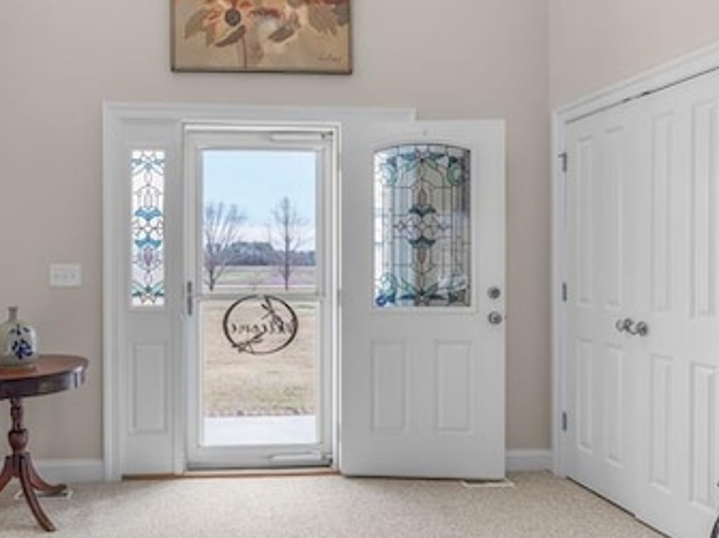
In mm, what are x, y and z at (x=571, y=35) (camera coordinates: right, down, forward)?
(1150, -1300, 4078)

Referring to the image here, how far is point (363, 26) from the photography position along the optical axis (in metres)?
4.07

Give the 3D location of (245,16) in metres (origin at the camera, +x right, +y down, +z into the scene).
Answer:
(-0.66, -1.45, 3.89)

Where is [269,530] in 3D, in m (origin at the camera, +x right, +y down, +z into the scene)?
(-0.42, 1.20, 3.13)

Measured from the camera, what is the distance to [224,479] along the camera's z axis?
12.6 ft

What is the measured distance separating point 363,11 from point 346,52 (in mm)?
268

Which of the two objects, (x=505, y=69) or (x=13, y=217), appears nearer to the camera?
(x=13, y=217)

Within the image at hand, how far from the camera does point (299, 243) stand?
424 centimetres

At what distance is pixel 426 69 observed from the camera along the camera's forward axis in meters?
4.15

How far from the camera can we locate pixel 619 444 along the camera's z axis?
3.71 meters

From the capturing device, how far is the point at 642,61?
351 cm

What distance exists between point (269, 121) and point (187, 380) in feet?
5.22

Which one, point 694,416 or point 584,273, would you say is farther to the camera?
point 584,273

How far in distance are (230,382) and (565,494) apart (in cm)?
195

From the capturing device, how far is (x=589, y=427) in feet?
13.0

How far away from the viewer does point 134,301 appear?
377 cm

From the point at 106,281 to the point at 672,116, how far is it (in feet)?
9.50

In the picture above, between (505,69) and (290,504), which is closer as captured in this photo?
(290,504)

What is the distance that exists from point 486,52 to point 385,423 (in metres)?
2.24

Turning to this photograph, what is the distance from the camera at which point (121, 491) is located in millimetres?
3538

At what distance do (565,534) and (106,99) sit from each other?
10.5 feet
